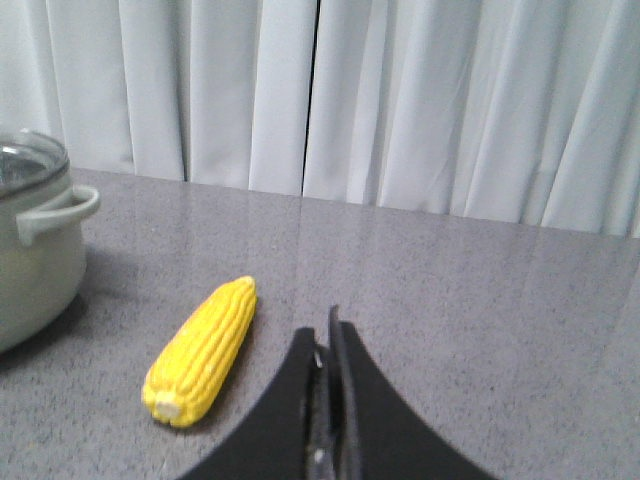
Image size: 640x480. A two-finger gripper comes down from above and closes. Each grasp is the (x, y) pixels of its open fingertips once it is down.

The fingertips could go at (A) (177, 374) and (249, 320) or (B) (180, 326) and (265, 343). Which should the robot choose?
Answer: B

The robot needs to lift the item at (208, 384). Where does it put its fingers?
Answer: [[165, 336], [266, 360]]

